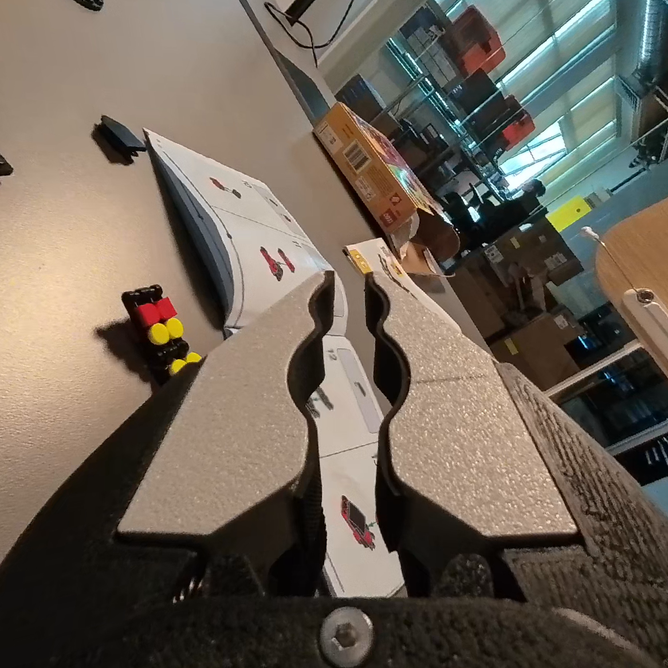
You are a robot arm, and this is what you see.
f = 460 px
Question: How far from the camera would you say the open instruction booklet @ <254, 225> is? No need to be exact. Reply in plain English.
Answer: The photo places the open instruction booklet @ <254, 225> at a depth of 10 inches.

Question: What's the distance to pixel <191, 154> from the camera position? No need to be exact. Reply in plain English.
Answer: As far as I can tell, pixel <191, 154> is 11 inches from the camera.

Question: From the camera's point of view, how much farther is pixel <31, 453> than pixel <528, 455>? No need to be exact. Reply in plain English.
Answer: How much farther pixel <31, 453> is than pixel <528, 455> from the camera: 2 inches.

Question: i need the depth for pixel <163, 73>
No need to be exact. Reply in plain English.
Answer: The distance from the camera to pixel <163, 73> is 13 inches.

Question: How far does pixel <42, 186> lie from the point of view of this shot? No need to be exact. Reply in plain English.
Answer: In this image, the depth of pixel <42, 186> is roughly 7 inches.

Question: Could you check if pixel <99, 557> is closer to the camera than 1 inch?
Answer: No

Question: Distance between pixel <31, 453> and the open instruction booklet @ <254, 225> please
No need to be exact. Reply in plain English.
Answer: The distance of pixel <31, 453> from the open instruction booklet @ <254, 225> is about 6 inches.

